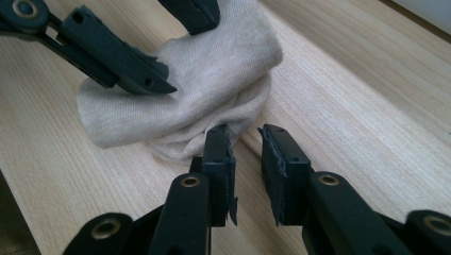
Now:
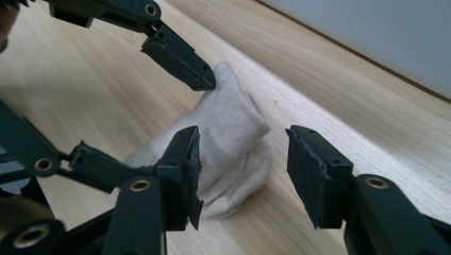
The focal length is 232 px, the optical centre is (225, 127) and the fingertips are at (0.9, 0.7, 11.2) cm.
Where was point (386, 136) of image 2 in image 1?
[395, 87]
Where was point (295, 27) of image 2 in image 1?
out of view
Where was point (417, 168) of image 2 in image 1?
[426, 123]
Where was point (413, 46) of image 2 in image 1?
out of view
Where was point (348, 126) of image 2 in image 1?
[353, 75]
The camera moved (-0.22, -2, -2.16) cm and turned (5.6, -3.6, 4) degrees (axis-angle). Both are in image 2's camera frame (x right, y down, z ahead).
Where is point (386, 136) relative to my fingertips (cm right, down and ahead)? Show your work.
In image 1: (395, 87)
Lens distortion: small
With the camera's turn undone = (395, 87) rotated by (-5.6, 3.6, -4) degrees = (413, 96)
Shift in y = 96 − 136 = -40 px
Pixels from centre = 96 − 127 = -31 px
Depth = (focal length × move down − pixels from centre × move ahead) / shift = (232 × (-2) − (-31) × (-2.16)) / (-40) = (-464 − 66.96) / (-40) = -530.96 / (-40) = 13.3 cm
Right of the camera ≈ 9.4 cm
Down from the camera ≈ 0.5 cm
From the fingertips = (right, down, depth) − fingertips = (9.4, 0.5, 13.3) − (0.9, 0.7, 11.2) = (8.5, -0.2, 2.1) cm
Between the fingers? no
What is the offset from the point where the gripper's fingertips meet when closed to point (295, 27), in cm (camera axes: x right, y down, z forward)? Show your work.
In image 1: out of view, so can't triangulate
Estimated depth ≈ 17.4 cm
Right of the camera = (x − centre x) × depth / focal length = (295 − 225) × 17.4 / 232 = 5.2 cm
Down from the camera = (y − centre y) × depth / focal length = (27 − 127) × 17.4 / 232 = -7.5 cm
From the fingertips = (right, down, depth) − fingertips = (5.2, -7.5, 17.4) − (0.9, 0.7, 11.2) = (4.3, -8.2, 6.2) cm
Between the fingers? no
